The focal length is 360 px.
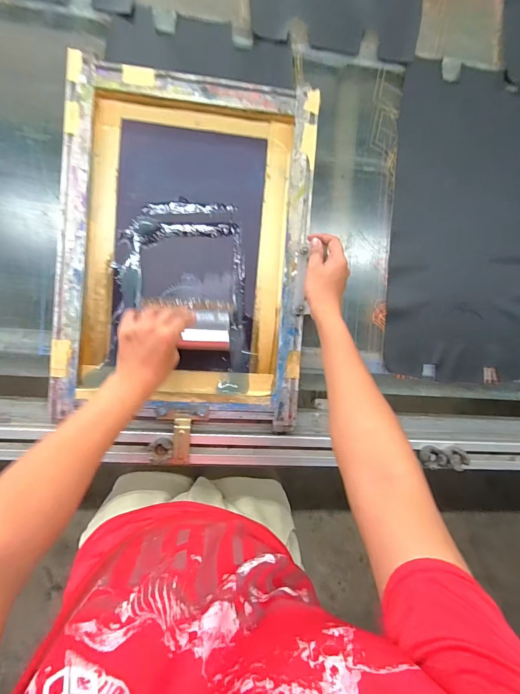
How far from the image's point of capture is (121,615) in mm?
261

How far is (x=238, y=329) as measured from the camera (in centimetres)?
60.8

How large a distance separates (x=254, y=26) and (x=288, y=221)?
331 mm

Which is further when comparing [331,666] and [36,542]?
[36,542]

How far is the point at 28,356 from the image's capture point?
57.4cm

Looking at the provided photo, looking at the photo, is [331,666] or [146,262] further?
[146,262]

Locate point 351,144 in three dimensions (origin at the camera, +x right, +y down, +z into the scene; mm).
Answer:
(164, -363, 645)

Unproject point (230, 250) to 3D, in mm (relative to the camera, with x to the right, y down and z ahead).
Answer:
(-50, -162, 603)

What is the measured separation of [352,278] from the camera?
25.08 inches

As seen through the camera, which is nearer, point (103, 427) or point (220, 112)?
point (103, 427)

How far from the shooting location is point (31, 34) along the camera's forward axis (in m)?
0.561

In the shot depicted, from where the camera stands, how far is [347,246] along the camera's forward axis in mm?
637

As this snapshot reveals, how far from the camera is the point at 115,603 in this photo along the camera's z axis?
0.271 m

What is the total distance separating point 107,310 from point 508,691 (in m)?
0.601

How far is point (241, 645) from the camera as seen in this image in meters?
0.268

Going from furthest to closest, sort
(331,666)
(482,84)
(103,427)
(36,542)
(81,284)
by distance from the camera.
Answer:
(482,84) > (81,284) > (103,427) > (36,542) > (331,666)

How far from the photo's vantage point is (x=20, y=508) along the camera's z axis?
0.998 ft

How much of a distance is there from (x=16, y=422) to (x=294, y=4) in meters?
0.829

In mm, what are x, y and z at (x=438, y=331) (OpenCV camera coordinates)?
(330, -28, 662)

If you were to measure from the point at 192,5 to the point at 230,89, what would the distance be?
16.2cm

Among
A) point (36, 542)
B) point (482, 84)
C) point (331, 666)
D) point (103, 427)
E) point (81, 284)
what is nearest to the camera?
point (331, 666)

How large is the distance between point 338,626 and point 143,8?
848 mm

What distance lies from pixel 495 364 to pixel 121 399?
2.134 ft
